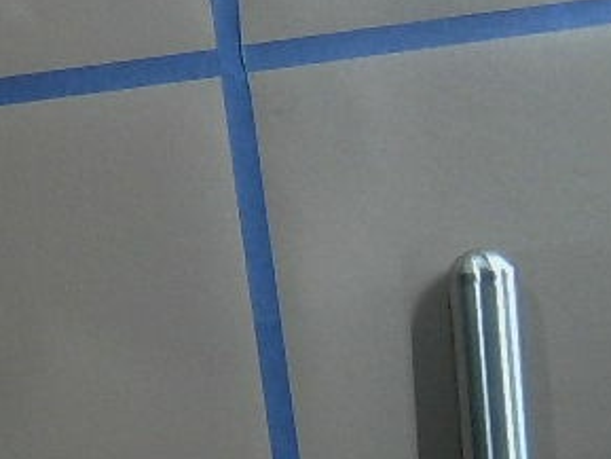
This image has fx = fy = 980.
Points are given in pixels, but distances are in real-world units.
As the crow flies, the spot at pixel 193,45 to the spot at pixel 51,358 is 12.3 centimeters.
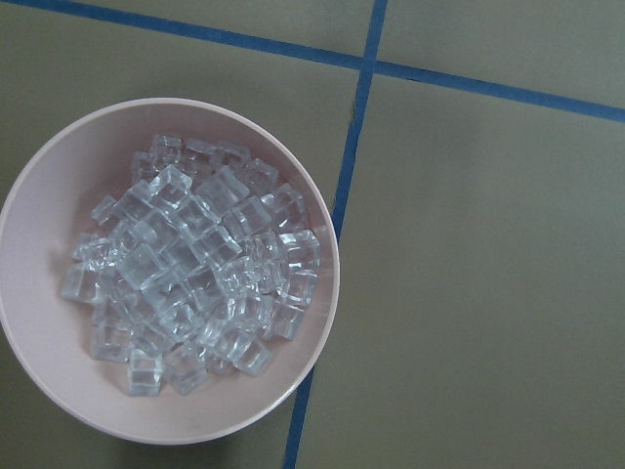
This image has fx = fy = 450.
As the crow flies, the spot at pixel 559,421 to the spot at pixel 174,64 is 41.6 centimeters.
